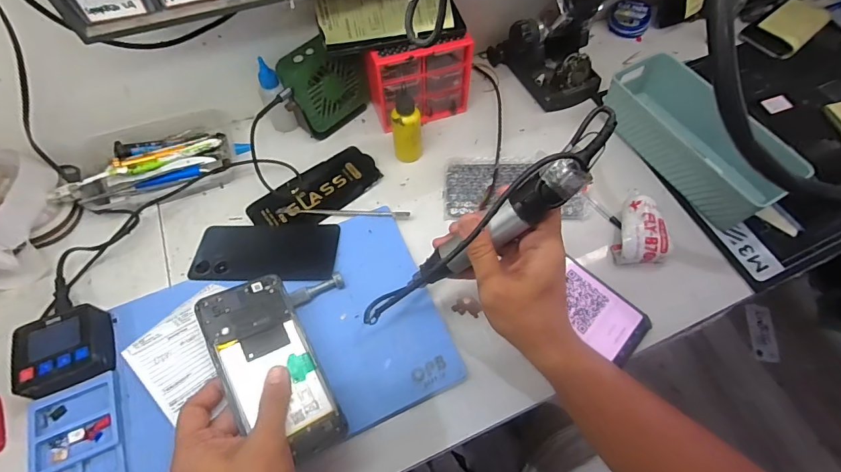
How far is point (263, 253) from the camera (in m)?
0.488
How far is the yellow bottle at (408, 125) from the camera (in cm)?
53.5
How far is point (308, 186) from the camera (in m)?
0.537
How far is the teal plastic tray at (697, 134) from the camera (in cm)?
56.4
